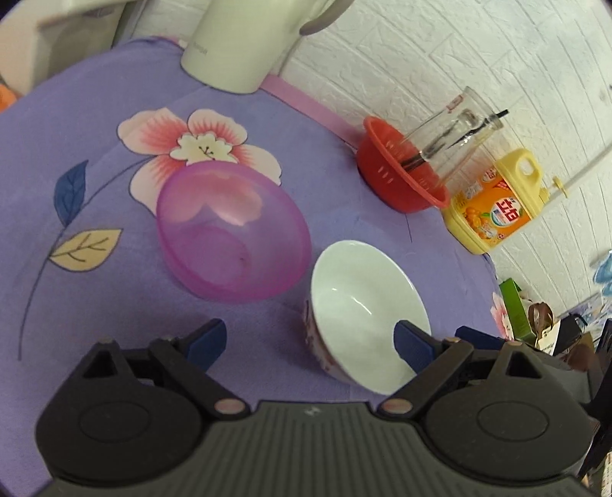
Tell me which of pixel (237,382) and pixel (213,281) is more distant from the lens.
pixel (213,281)
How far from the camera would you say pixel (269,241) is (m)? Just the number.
0.208
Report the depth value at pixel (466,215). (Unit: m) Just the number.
0.500
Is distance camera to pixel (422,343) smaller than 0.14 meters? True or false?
True.
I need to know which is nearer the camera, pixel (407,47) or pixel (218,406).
pixel (218,406)
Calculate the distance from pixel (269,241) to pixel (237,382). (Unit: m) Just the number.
0.102
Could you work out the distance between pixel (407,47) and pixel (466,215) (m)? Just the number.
0.333
